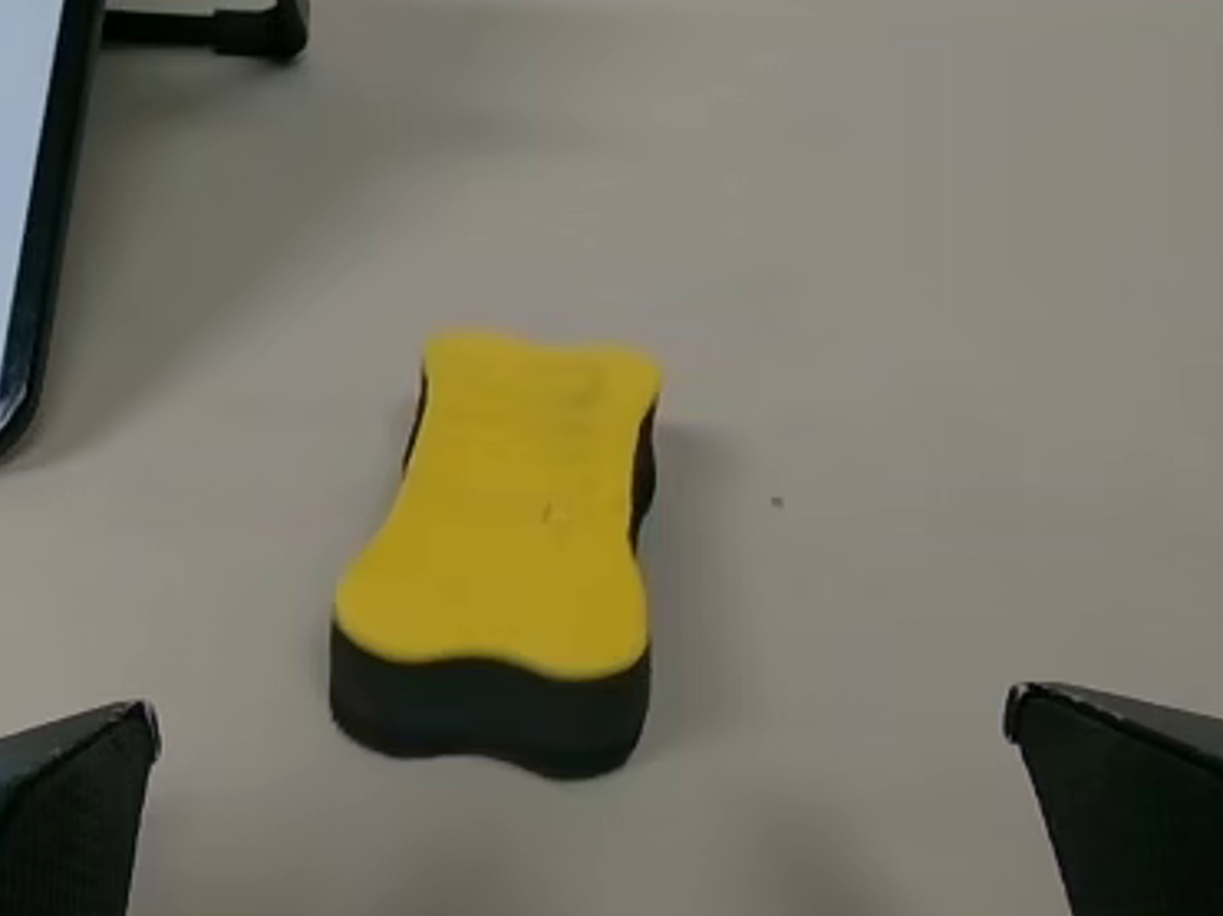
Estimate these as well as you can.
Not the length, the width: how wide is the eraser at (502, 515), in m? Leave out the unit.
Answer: 0.035
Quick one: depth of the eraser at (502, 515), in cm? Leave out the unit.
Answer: 17.6
